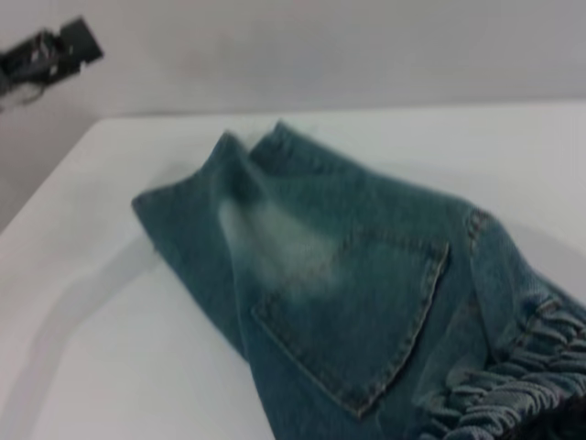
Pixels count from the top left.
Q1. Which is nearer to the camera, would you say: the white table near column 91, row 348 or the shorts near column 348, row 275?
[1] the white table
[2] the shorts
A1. 2

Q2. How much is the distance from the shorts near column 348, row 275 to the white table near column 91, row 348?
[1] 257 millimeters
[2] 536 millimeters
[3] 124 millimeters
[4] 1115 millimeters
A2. 1

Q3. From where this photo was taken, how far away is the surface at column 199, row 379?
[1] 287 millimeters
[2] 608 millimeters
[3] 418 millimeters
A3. 3

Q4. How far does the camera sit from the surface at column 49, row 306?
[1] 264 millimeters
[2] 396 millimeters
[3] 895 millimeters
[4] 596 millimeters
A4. 4

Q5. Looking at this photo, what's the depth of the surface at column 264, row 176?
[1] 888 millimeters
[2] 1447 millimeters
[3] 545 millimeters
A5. 3

